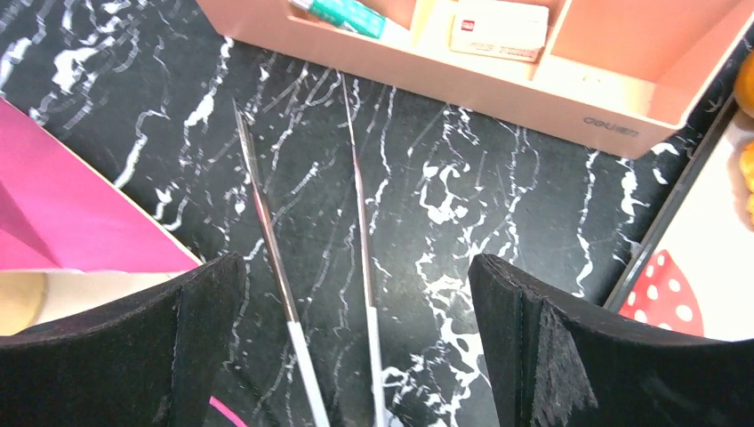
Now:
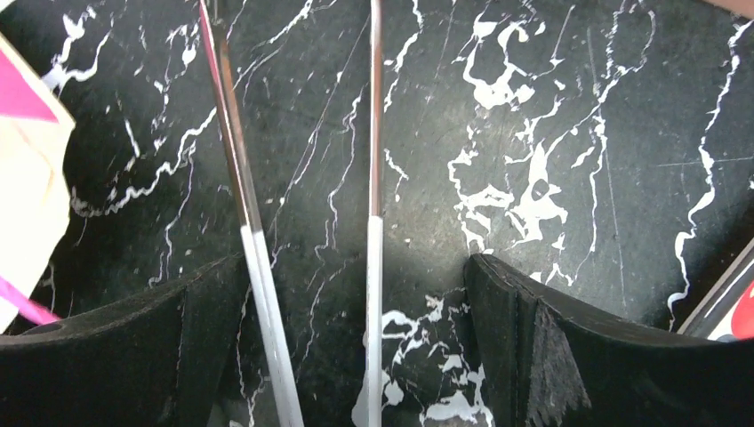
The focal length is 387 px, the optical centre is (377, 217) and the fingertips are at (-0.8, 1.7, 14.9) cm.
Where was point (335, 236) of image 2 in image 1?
[347, 320]
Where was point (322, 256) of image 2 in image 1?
[339, 334]
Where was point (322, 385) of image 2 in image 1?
[347, 425]
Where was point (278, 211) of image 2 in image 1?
[308, 306]
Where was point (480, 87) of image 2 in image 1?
[431, 210]
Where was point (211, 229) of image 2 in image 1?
[263, 323]
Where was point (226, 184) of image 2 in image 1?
[271, 291]
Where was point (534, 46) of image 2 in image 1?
[464, 180]
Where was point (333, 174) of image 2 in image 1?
[342, 278]
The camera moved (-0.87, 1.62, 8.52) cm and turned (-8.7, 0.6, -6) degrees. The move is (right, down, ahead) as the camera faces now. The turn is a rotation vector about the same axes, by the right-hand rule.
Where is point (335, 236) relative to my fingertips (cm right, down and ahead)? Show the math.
Match in image 1: (347, 320)
Lens distortion: small
Corrected for the turn = (347, 320) rotated by (8.7, -0.6, 6) degrees = (336, 255)
Parallax in y = 255 - 236 = 19 px
Pixels from centre = 255 - 217 = 38 px
Depth = (focal length · move down - pixels from centre · move ahead) / parallax = (387 · 1.62 - 38 · 8.52) / 19 = (626.94 - 323.76) / 19 = 303.18 / 19 = 16.0 cm
Right of the camera = (x - centre x) · depth / focal length = (335 - 377) · 16.0 / 387 = -1.7 cm
Down from the camera = (y - centre y) · depth / focal length = (236 - 217) · 16.0 / 387 = 0.8 cm
Offset = (right, down, depth) - fingertips = (-1.7, 0.8, 16.0) - (-0.8, 1.7, 14.9) = (-0.9, -0.9, 1.1) cm
Between the fingers? maybe
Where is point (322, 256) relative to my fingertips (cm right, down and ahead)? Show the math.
Match in image 1: (339, 334)
Lens distortion: small
Corrected for the turn = (339, 334) rotated by (8.7, -0.6, 6) degrees = (328, 268)
Parallax in y = 268 - 256 = 12 px
Pixels from centre = 268 - 217 = 51 px
Depth = (focal length · move down - pixels from centre · move ahead) / parallax = (387 · 1.62 - 51 · 8.52) / 12 = (626.94 - 434.52) / 12 = 192.42 / 12 = 16.0 cm
Right of the camera = (x - centre x) · depth / focal length = (322 - 377) · 16.0 / 387 = -2.3 cm
Down from the camera = (y - centre y) · depth / focal length = (256 - 217) · 16.0 / 387 = 1.6 cm
Offset = (right, down, depth) - fingertips = (-2.3, 1.6, 16.0) - (-0.8, 1.7, 14.9) = (-1.5, -0.1, 1.1) cm
Between the fingers? maybe
